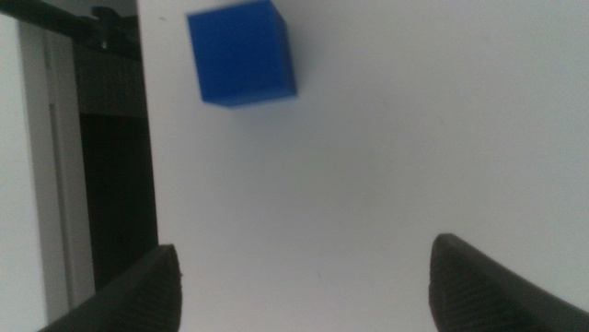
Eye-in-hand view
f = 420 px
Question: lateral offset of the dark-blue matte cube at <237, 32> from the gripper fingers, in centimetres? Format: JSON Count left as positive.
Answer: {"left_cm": 3.6}

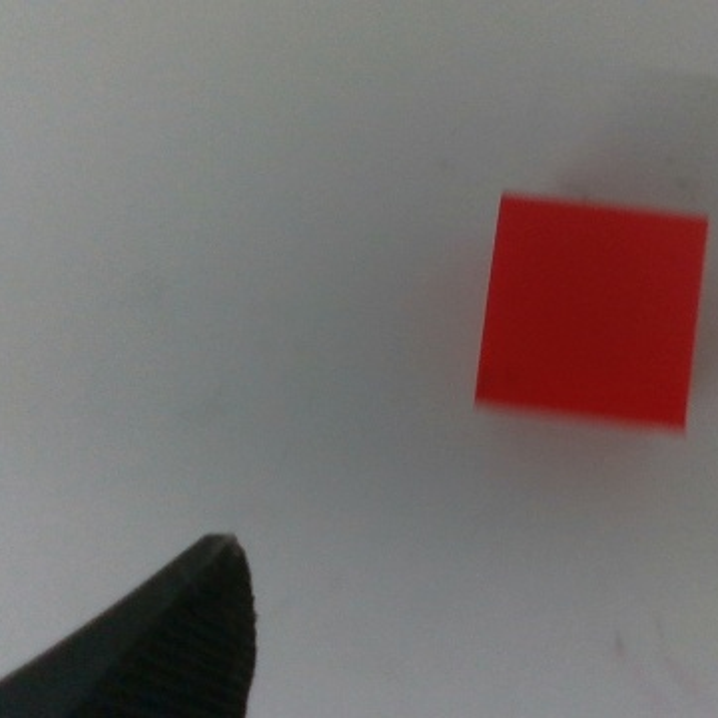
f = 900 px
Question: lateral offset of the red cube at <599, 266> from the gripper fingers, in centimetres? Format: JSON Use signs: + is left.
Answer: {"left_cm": -2.2}

